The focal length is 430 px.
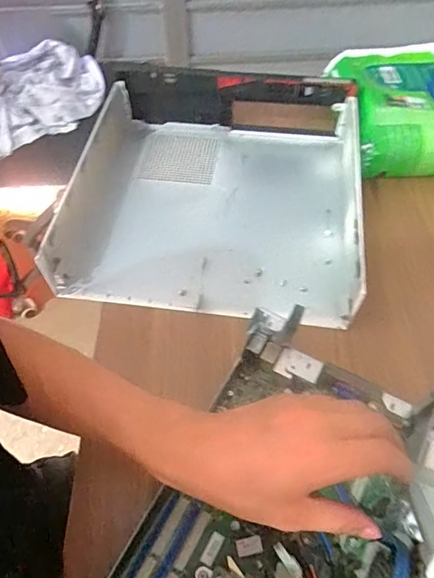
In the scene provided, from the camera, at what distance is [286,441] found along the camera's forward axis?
0.843ft

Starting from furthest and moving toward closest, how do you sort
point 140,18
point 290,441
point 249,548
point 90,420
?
point 140,18 > point 249,548 > point 90,420 > point 290,441

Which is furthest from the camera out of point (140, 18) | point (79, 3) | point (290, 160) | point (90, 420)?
point (140, 18)

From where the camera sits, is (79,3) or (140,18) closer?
(79,3)

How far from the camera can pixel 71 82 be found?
1.064m

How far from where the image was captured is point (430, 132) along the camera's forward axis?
21.56 inches

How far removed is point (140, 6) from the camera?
1.141 meters

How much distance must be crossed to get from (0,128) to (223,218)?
686 millimetres

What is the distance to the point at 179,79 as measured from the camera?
0.608 meters

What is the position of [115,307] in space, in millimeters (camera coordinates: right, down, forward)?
(-112, 21, 475)

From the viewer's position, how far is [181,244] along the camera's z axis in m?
0.520

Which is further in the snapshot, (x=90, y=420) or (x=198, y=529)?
(x=198, y=529)

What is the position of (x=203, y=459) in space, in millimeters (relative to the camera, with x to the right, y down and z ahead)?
(-8, 105, 261)

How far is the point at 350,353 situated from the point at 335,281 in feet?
0.286

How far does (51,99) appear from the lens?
3.269 ft

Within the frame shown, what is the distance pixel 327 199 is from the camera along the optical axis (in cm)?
57.8

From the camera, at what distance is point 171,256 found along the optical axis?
20.19 inches

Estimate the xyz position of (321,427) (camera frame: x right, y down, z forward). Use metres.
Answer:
(0.064, 0.085, 0.262)

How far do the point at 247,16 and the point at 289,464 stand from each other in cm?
131.9

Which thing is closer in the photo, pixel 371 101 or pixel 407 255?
pixel 407 255

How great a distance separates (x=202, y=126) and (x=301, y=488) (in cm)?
53.3

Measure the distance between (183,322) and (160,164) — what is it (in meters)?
0.251

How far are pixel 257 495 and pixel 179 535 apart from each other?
0.139m
